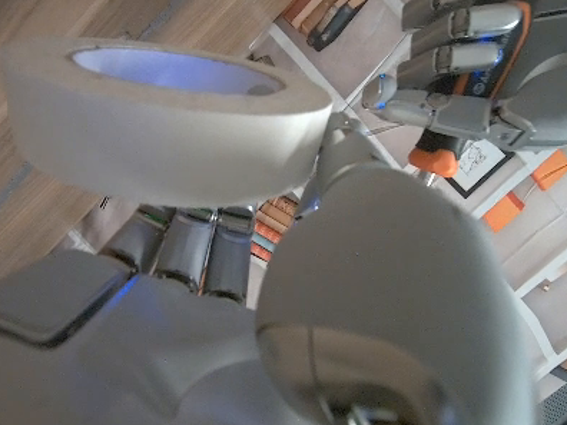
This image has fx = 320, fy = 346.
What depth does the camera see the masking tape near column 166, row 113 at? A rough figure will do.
Around 7 cm

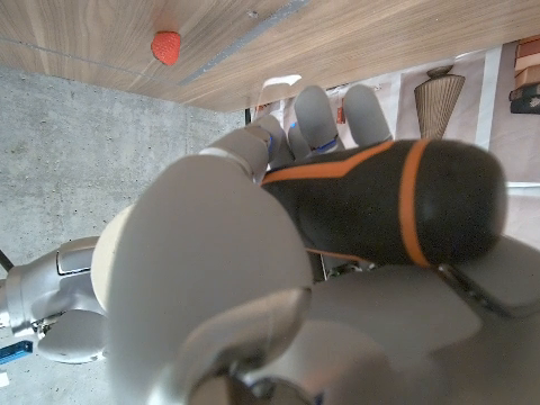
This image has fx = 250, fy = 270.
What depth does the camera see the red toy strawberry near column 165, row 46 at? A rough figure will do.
Around 42 cm

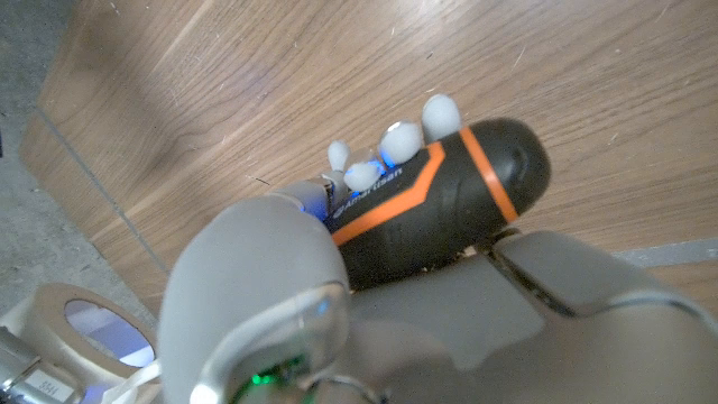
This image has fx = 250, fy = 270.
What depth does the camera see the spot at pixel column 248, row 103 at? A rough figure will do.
Around 28 cm

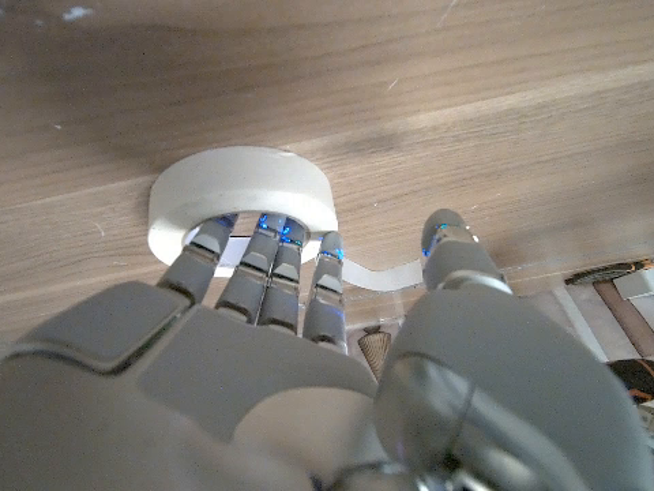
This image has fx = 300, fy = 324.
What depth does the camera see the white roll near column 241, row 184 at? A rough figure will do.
Around 13 cm

